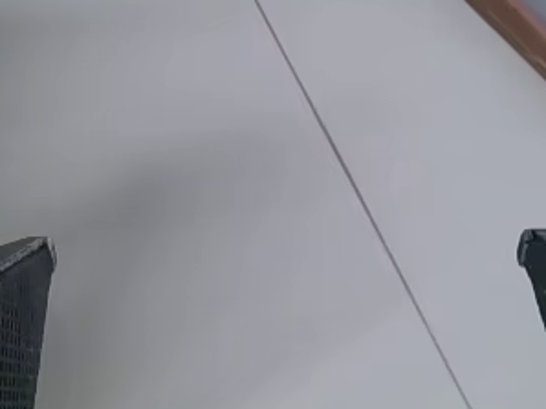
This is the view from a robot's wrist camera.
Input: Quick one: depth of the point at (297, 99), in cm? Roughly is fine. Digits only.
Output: 32
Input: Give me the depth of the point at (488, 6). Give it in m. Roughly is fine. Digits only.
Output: 0.41
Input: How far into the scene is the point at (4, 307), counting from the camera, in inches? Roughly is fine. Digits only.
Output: 3
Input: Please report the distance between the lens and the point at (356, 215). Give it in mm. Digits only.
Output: 320
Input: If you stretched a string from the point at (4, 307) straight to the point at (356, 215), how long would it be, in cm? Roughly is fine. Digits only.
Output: 25
